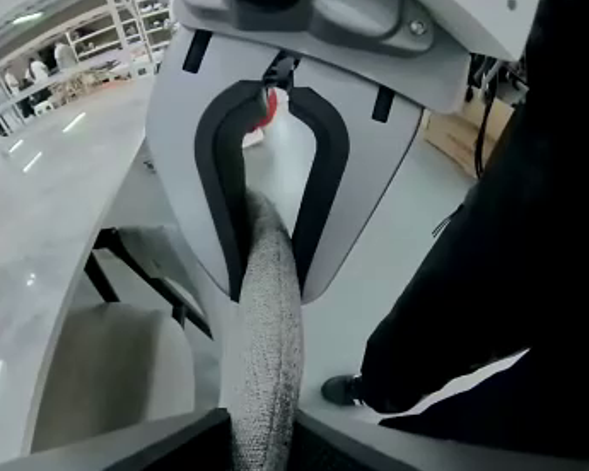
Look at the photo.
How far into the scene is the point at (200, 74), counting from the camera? The picture puts the point at (200, 74) at a depth of 0.082 meters.
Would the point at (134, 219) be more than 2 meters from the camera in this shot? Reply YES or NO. NO.
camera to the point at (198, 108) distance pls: The point at (198, 108) lies at roughly 0.086 meters from the camera.
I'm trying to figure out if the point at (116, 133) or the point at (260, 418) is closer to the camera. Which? When the point at (116, 133) and the point at (260, 418) are compared by distance to the camera, the closer is the point at (260, 418).
